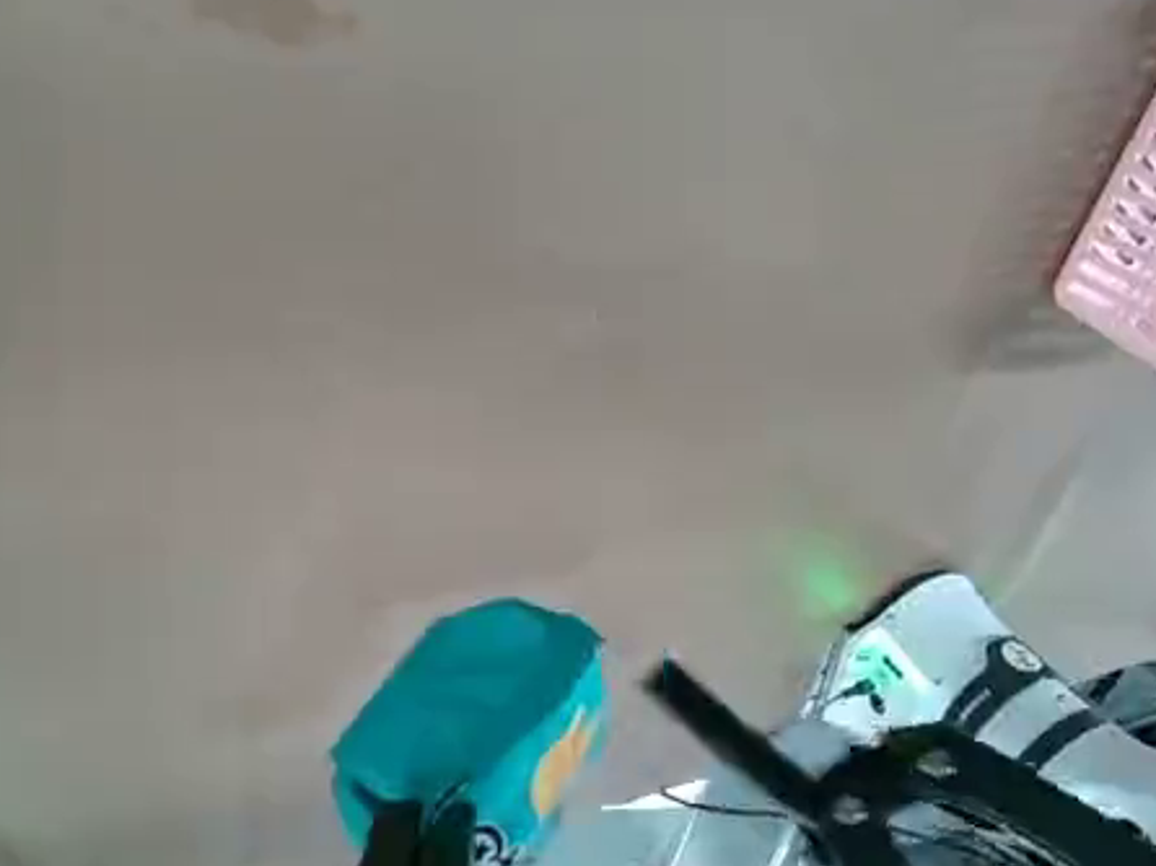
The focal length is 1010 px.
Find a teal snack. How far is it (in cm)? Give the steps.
Location: (491, 714)
Endpoints: (387, 679), (564, 793)
Size in the image = sqrt((564 - 387)^2 + (793 - 679)^2) = 211 px
True size ≈ 3.6 cm
Distance = focal length * true size / size in the image = 1010 * 3.6 / 211 = 17.2 cm
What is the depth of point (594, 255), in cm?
60.3
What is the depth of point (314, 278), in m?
0.539
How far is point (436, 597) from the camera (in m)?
0.727
